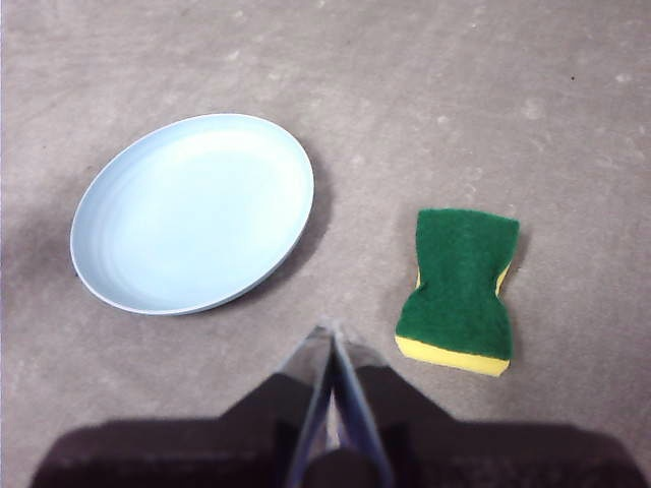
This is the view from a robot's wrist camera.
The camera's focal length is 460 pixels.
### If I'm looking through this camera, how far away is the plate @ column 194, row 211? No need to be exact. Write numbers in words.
Thirty-nine centimetres.

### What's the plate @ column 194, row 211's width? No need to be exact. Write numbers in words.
Twenty centimetres.

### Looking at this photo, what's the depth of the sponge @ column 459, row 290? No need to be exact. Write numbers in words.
Twenty-eight centimetres.

